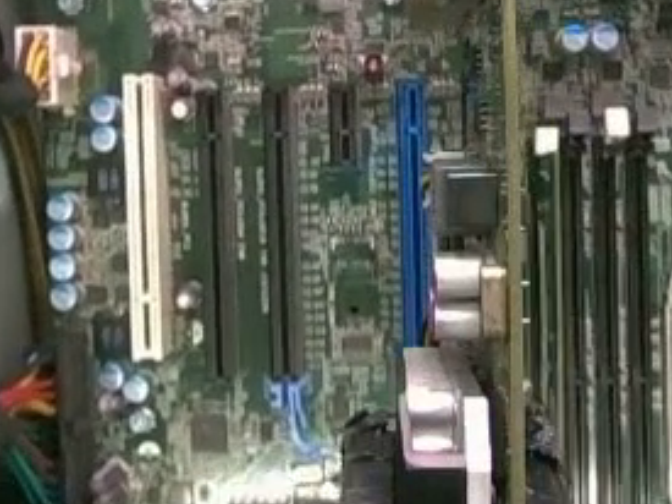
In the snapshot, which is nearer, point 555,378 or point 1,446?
point 1,446

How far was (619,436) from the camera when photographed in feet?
0.993

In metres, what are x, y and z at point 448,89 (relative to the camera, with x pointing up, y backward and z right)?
(0.051, -0.296, 0.035)

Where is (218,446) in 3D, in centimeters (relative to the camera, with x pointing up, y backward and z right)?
(-6.0, -31.2, -3.6)

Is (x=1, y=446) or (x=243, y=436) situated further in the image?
(x=243, y=436)

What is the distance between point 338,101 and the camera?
29.3cm

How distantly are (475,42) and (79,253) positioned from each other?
0.140m

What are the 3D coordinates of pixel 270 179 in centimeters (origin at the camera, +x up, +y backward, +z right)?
(2.3, -30.2, -2.0)

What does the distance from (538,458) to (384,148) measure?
17.5 cm

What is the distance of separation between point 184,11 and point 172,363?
110 mm

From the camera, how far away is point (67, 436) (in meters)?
0.294

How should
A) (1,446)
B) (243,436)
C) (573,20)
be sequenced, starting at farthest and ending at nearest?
1. (243,436)
2. (573,20)
3. (1,446)

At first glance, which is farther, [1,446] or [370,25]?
[370,25]

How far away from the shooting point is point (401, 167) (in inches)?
11.64

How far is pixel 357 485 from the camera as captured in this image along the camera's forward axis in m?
0.134

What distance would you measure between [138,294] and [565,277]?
0.428 feet

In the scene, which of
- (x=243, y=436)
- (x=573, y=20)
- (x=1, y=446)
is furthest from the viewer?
(x=243, y=436)

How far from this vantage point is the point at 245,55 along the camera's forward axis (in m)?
0.300

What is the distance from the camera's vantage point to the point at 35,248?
30.8 cm

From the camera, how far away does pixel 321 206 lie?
0.994 ft

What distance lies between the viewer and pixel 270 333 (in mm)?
308

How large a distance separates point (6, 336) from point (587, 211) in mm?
180

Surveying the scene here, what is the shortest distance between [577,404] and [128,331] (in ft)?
0.466
